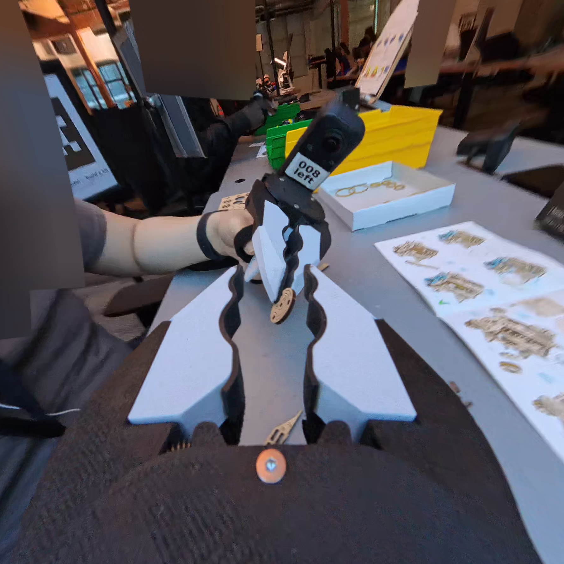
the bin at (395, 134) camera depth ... 52.3 centimeters
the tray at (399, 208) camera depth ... 41.3 centimeters
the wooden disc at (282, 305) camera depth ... 17.2 centimeters
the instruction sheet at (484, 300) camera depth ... 26.1 centimeters
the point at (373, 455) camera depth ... 5.1 centimeters
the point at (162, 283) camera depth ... 59.2 centimeters
